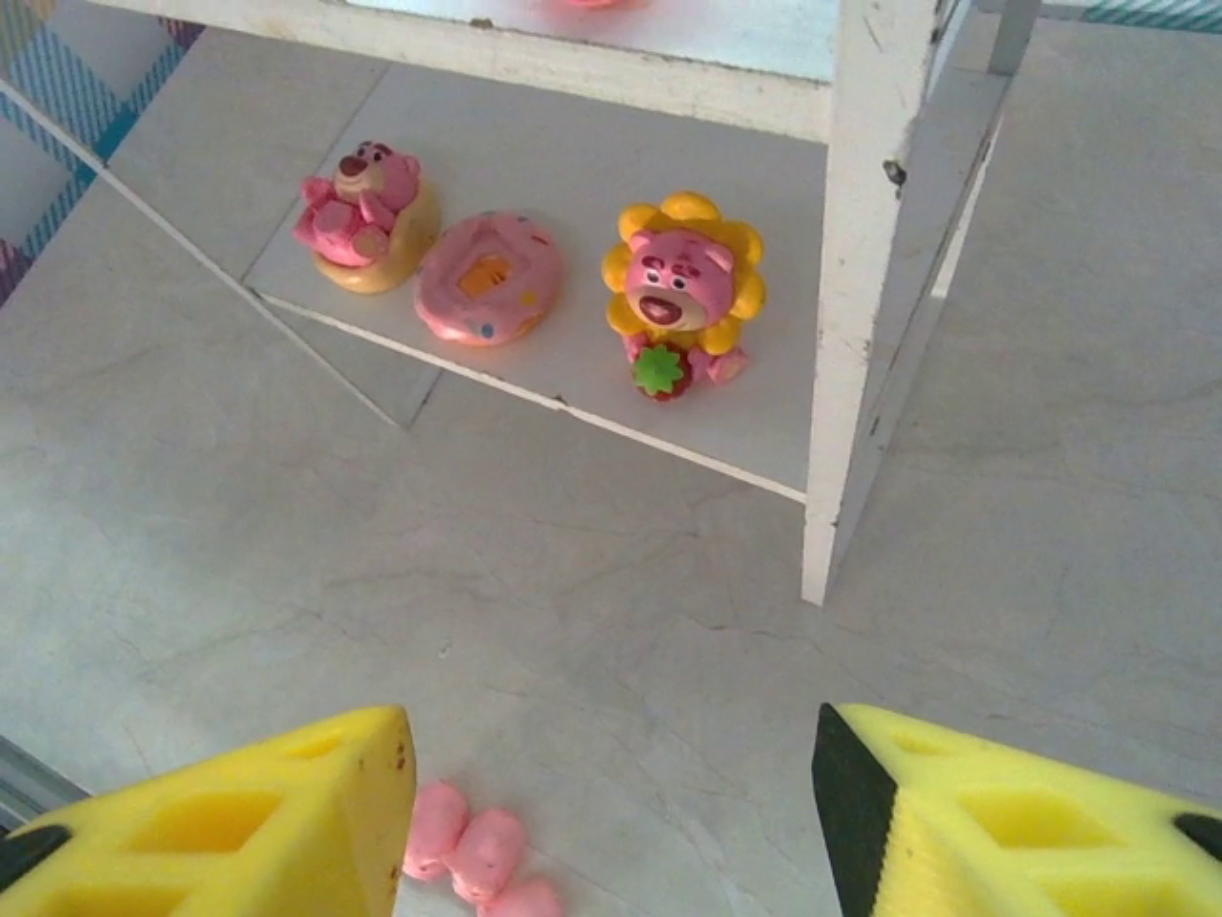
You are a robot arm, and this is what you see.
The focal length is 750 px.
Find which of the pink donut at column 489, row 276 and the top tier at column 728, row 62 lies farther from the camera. the pink donut
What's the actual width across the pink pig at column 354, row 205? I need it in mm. 39 mm
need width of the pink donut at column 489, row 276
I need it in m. 0.058 m
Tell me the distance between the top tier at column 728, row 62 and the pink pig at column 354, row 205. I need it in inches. 9.7 in
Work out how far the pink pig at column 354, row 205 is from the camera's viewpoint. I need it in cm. 31.4 cm
